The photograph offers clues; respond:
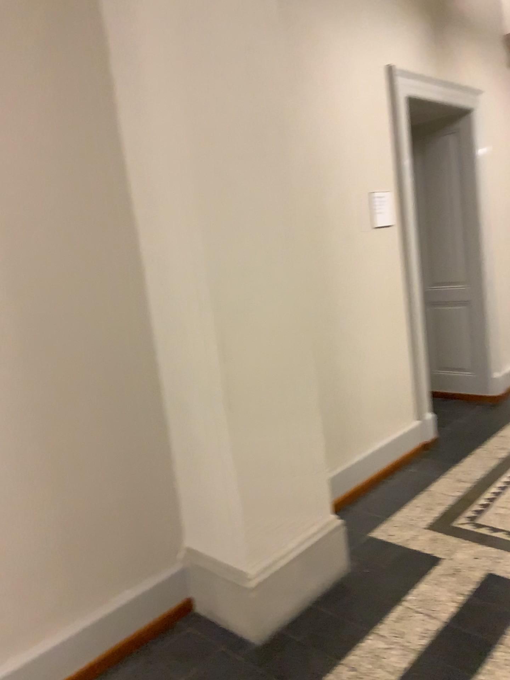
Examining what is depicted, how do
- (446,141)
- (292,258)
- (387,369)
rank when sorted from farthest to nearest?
(446,141)
(387,369)
(292,258)

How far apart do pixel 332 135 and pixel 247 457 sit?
1842mm

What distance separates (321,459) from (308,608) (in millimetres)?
590

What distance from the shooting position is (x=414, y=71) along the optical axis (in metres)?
3.63

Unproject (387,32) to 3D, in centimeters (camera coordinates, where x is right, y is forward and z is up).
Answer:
(81, 341, 182)

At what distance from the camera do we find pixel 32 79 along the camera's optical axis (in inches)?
74.6

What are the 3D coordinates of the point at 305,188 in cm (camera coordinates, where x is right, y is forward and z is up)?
(21, 229, 59)

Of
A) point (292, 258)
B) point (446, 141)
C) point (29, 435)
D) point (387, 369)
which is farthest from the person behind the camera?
point (446, 141)

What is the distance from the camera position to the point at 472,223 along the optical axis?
4.50 m

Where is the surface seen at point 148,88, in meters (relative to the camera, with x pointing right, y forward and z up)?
(-0.38, 2.06, 0.89)

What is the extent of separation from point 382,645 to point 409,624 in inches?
6.1

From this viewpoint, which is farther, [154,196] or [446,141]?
[446,141]

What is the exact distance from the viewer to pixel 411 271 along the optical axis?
3.62m

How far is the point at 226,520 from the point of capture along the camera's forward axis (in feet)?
7.32

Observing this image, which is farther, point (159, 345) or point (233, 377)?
point (159, 345)

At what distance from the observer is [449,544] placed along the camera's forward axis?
2.63 m

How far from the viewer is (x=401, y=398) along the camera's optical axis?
142 inches

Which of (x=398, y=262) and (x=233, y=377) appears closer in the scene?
(x=233, y=377)

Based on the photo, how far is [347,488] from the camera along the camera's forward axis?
317 cm

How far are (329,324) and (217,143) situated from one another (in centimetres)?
116

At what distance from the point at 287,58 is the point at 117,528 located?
1940 mm

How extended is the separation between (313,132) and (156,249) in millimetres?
1207

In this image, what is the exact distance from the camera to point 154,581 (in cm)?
225
